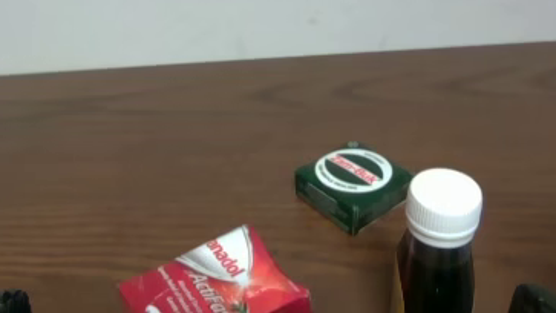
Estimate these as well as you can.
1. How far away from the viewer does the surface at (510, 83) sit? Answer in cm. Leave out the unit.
52.2
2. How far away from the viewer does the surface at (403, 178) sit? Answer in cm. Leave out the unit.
36.2
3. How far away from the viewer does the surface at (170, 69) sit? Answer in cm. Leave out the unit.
61.9
